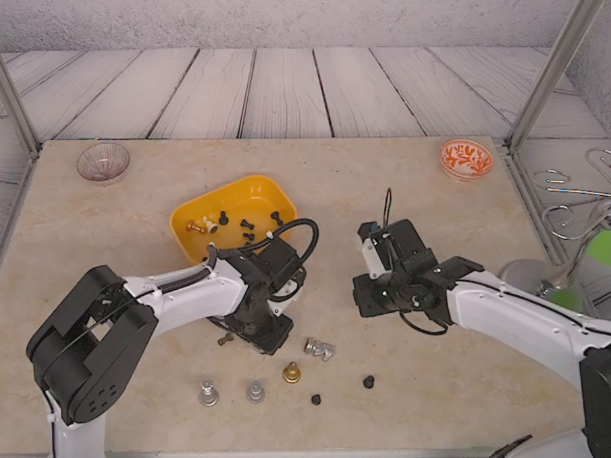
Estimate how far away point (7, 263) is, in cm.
103.7
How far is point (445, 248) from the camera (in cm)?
104.8
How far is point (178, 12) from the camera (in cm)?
101.9
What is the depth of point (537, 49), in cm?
108.7
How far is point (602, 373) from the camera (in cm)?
43.9
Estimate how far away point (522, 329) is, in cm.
53.7
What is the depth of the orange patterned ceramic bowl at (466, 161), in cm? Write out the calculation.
Opposite edges: (440, 161), (493, 161)
Real span ≈ 11.3 cm
Span in the image = 493 - 440 = 53 px
Focal length ≈ 510 px
Depth = focal length × real span / span in the image = 510 × 11.3 / 53 = 108.7 cm
